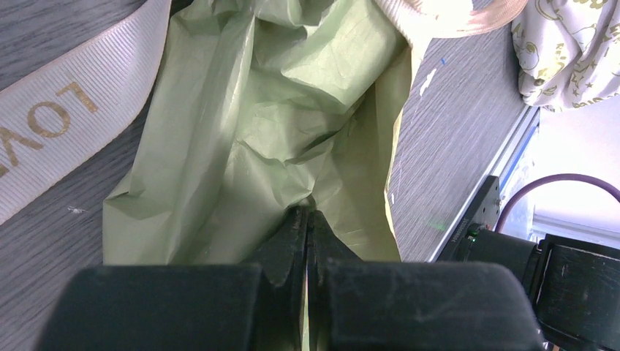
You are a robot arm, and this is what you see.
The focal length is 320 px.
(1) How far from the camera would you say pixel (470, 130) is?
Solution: 30.8 cm
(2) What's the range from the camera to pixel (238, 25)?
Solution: 9.3 cm
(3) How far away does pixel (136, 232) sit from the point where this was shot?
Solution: 9.7 cm
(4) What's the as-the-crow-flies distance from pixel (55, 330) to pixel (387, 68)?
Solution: 11.7 cm
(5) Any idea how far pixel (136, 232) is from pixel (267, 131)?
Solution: 5.3 cm
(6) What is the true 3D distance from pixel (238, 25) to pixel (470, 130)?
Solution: 28.0 cm
